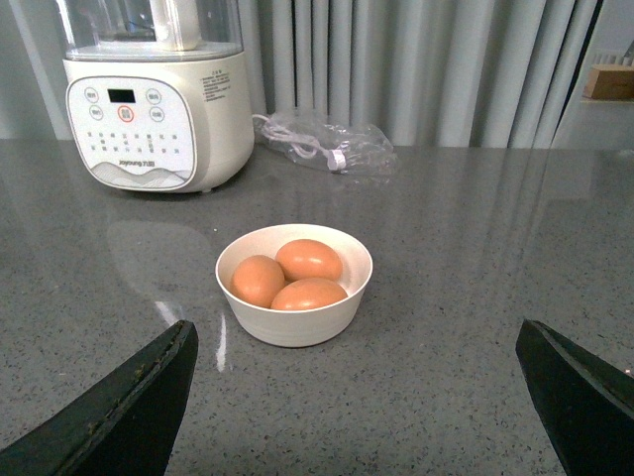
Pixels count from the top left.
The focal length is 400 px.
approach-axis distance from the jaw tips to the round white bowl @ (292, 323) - 12.3 cm
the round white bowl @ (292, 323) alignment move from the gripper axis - left 2.5 cm, then down 10.7 cm
